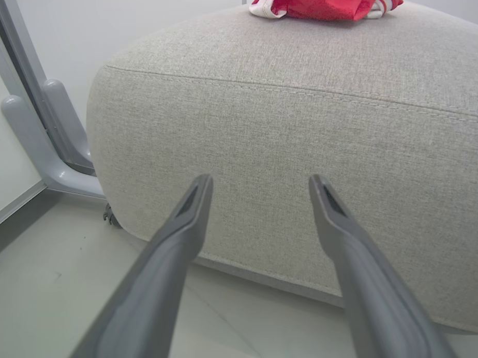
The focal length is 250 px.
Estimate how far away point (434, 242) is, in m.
0.203
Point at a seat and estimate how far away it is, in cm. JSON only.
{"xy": [405, 104], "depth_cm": 18.5}
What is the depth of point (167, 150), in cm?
23.6
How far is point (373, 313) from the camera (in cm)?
5.4
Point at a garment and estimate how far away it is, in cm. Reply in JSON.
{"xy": [354, 3], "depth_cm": 25.1}
